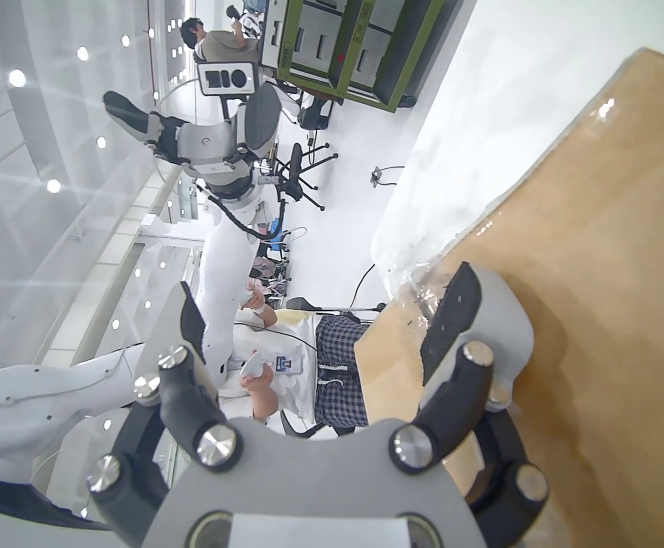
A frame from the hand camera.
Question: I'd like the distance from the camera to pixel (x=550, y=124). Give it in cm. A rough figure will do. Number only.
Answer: 22

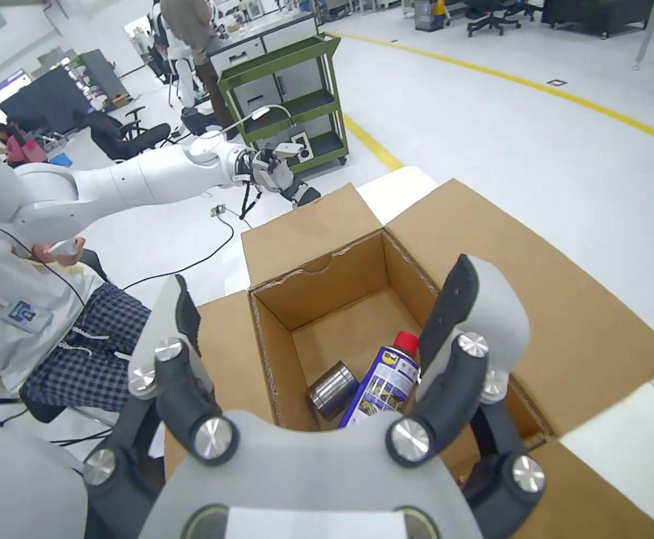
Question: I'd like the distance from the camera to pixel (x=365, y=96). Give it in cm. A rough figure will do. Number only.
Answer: 264

